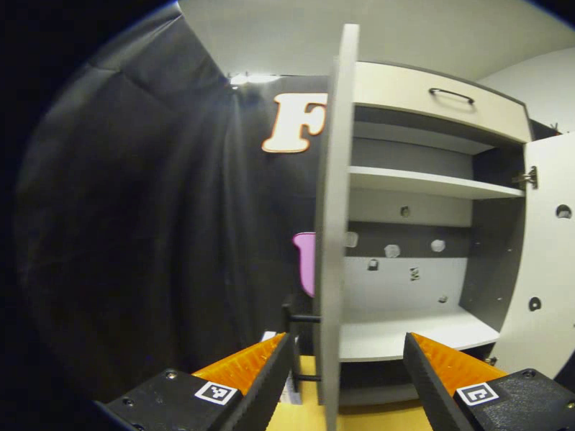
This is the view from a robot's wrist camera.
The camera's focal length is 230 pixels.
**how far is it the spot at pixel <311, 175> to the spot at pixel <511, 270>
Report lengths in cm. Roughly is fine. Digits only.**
66

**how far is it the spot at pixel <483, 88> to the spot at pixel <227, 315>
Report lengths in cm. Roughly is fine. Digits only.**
110

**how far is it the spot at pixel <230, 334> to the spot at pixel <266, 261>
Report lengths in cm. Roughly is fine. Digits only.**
35

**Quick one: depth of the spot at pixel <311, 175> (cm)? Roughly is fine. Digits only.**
73

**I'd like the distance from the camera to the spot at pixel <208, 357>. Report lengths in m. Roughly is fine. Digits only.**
0.62

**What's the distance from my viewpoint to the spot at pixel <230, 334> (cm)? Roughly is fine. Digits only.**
73

